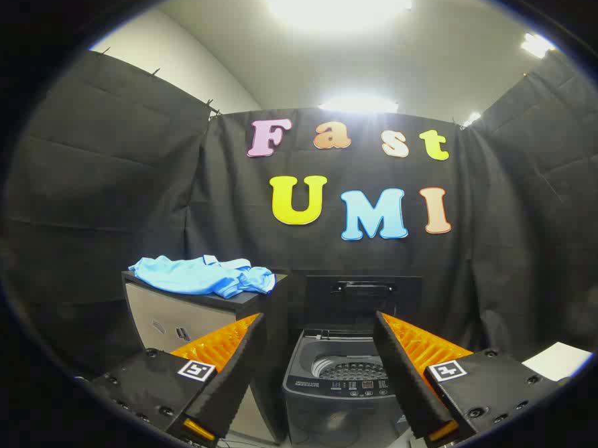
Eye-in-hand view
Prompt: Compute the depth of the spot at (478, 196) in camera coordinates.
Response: 93 centimeters.

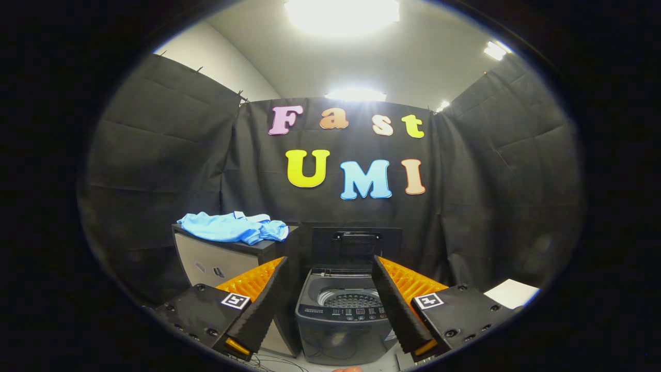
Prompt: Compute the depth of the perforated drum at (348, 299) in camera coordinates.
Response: 53 centimeters.

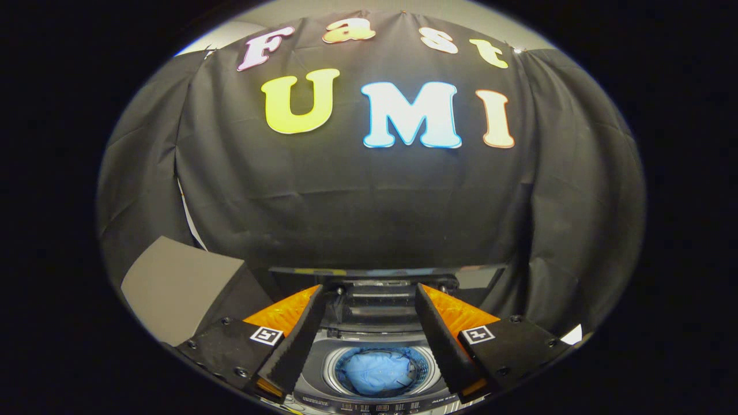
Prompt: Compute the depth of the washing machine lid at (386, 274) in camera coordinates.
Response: 24 centimeters.

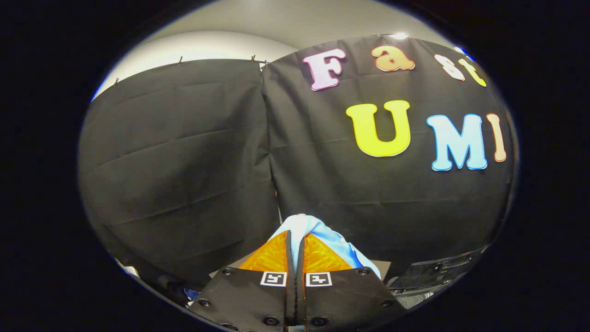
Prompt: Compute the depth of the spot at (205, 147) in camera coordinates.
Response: 68 centimeters.

